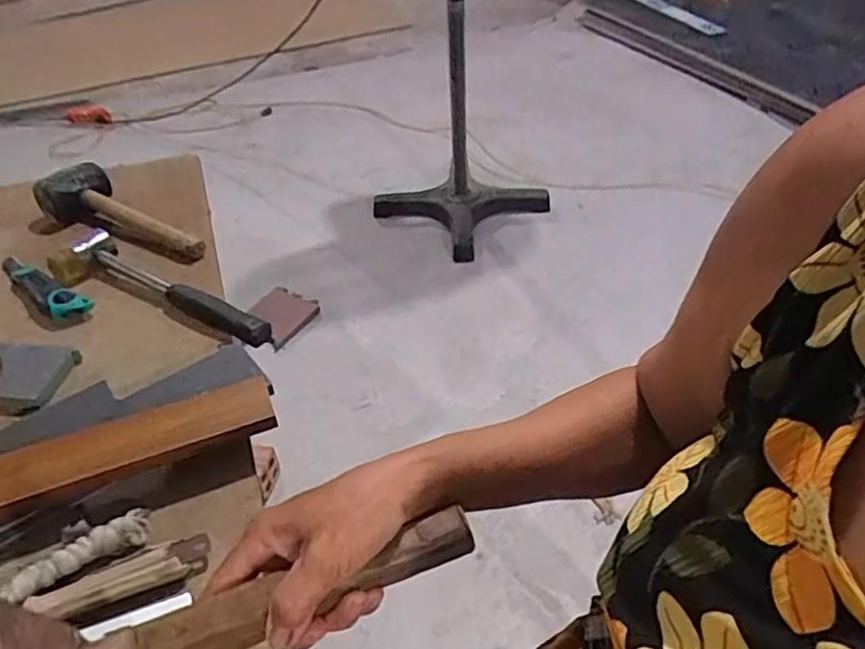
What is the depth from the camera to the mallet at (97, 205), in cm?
80.8
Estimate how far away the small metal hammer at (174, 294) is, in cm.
71.1
